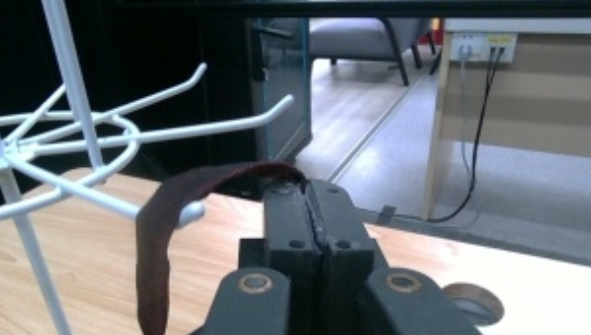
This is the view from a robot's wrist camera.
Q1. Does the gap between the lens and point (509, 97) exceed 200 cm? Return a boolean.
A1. false

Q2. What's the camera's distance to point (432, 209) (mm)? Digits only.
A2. 1715

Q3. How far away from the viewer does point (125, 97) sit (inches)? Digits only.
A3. 54.8

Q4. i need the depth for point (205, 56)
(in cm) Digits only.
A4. 139.3

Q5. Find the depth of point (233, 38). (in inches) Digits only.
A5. 55.0

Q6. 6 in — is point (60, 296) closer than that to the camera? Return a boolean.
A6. false

